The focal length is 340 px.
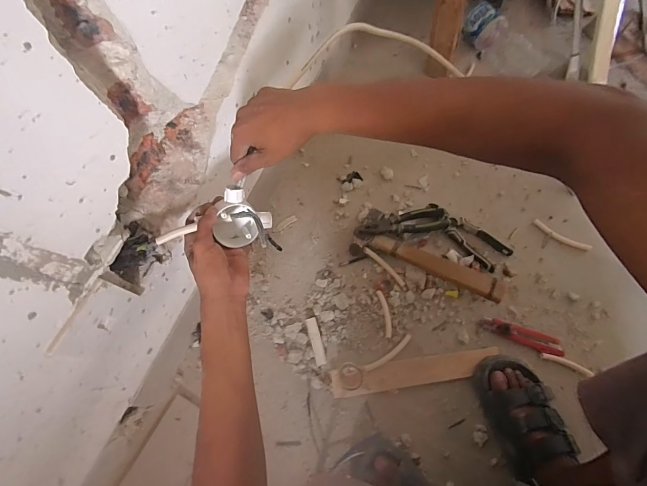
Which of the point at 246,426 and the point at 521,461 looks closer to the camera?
the point at 246,426

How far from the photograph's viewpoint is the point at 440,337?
2.131ft

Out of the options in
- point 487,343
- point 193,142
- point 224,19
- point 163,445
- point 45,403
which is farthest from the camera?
point 487,343

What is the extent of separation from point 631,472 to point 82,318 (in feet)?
2.138

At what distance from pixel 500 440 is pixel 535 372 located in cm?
14.1

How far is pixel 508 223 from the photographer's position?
28.74 inches

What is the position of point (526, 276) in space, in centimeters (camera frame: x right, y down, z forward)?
(41.5, 6.8, 69.8)

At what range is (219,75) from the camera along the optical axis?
46.3cm

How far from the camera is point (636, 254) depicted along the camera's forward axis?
0.717 feet

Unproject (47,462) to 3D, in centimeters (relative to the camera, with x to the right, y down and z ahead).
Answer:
(-32.5, 25.8, 40.4)

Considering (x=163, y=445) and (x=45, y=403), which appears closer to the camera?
(x=45, y=403)

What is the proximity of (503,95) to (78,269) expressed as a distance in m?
0.419

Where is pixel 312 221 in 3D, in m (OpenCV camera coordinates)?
(-0.024, -0.048, 0.750)

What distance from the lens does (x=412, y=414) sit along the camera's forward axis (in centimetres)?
60.1

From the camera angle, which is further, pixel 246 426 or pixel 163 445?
pixel 163 445

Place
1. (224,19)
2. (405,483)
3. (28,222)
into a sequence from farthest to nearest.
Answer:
(405,483), (224,19), (28,222)

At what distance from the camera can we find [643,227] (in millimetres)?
219

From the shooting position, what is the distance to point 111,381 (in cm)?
46.4

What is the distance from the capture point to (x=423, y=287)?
67.6cm

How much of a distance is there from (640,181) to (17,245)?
0.462 meters

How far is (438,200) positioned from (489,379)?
37.1 centimetres

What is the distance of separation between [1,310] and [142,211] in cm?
19.9

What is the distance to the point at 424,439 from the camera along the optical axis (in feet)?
1.920
